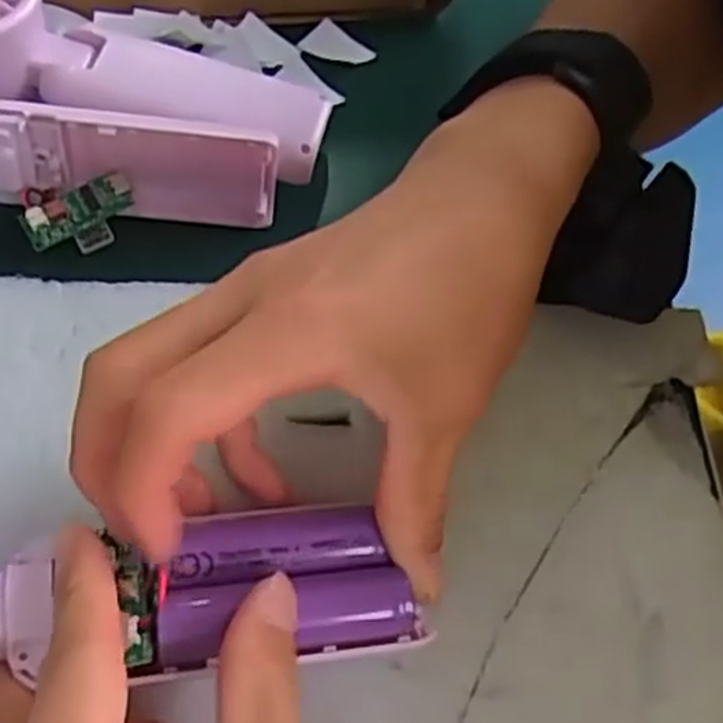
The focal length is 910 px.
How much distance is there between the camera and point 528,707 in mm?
243

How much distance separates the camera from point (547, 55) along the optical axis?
0.924ft

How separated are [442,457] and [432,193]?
0.232 feet

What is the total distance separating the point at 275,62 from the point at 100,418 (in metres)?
0.225

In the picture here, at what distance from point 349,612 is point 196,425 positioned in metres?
0.069

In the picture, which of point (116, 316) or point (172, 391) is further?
point (116, 316)

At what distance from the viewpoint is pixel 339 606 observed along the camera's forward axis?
23.5 cm

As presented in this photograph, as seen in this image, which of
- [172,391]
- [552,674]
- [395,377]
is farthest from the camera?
[552,674]

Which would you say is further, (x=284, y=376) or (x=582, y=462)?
(x=582, y=462)

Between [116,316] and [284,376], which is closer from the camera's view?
[284,376]

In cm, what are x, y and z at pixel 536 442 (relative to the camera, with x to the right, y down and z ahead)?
(5.5, 2.6, 29.1)

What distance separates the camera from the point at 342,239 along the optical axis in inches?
9.14

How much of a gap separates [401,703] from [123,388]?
11.1 centimetres

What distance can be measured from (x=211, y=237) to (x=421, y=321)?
0.466 ft

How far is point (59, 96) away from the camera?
12.89 inches

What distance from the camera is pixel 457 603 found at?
256mm

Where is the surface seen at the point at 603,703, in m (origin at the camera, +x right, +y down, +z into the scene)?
(0.063, 0.090, 0.244)

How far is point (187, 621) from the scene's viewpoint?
0.731 ft

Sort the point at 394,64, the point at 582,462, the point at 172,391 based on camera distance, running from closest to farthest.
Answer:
the point at 172,391 → the point at 582,462 → the point at 394,64

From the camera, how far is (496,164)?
0.848 ft

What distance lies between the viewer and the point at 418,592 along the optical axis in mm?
242

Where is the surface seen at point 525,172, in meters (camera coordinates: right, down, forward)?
(0.046, -0.053, 0.257)

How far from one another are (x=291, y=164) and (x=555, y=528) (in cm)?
15.9
